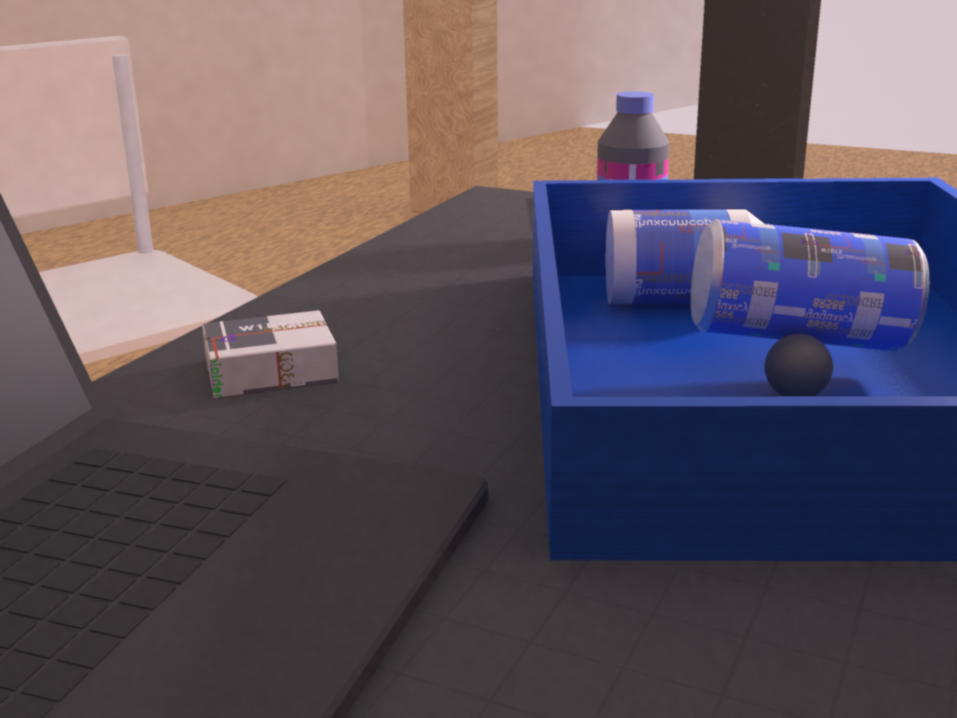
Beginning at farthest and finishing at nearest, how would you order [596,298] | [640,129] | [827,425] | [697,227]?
[640,129] > [596,298] > [697,227] > [827,425]

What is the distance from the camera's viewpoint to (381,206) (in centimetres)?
418.0

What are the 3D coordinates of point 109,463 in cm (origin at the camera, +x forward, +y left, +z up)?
(55.3, 18.4, -5.2)

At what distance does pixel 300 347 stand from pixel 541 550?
0.23 metres

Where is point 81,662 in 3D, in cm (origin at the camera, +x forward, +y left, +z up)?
(40.6, 14.6, -11.1)

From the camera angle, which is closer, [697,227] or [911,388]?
[911,388]

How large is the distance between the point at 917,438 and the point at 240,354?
1.227 ft

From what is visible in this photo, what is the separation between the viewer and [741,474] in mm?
469

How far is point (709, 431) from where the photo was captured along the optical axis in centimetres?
46.2

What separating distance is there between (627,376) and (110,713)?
37.6 cm

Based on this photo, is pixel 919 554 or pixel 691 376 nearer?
pixel 919 554

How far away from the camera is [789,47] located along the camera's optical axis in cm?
212.4

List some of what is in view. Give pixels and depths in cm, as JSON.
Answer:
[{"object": "box", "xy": [269, 353], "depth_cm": 65.2}]

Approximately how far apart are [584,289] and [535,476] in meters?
0.28

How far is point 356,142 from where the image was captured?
4713 millimetres

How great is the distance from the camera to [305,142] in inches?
179.14

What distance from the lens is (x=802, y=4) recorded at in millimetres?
2087

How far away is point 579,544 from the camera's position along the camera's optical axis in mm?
484
